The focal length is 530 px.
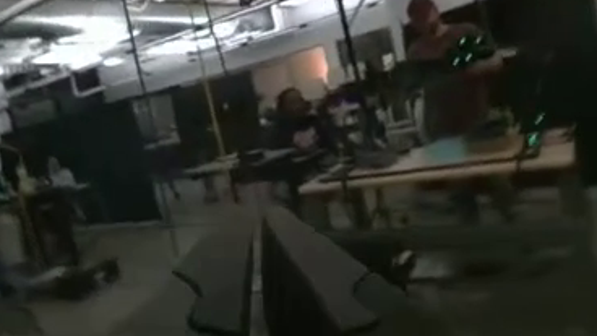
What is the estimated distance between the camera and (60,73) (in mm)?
4387

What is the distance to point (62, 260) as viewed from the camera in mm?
4392

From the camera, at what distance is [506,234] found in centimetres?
324.6

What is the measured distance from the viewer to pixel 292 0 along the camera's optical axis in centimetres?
432.1

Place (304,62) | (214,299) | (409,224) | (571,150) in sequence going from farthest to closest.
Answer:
(304,62)
(409,224)
(571,150)
(214,299)

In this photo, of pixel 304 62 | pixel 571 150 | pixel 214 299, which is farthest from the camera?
pixel 304 62

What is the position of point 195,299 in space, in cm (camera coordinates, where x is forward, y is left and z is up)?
(6.6, 1.3, -1.6)

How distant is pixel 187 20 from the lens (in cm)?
433.2

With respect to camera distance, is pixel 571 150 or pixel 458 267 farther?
pixel 458 267

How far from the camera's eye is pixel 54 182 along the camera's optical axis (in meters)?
4.416

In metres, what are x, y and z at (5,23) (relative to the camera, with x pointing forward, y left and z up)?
(4.258, 2.597, 1.282)

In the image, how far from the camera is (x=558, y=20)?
12.920 ft

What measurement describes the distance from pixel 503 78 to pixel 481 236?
2.929 ft

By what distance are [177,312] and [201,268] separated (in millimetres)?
12

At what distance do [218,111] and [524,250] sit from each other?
2.070 m

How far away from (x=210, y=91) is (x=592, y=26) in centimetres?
267.3

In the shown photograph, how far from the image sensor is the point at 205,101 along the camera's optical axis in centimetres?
369.6

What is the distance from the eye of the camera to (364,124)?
324.2cm

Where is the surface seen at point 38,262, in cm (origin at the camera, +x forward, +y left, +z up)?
(437.6, 228.9, -83.8)

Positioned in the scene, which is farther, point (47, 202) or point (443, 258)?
point (47, 202)

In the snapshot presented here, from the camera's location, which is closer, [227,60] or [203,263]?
[203,263]

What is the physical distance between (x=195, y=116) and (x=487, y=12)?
2.227 meters

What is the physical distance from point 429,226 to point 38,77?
3.500m
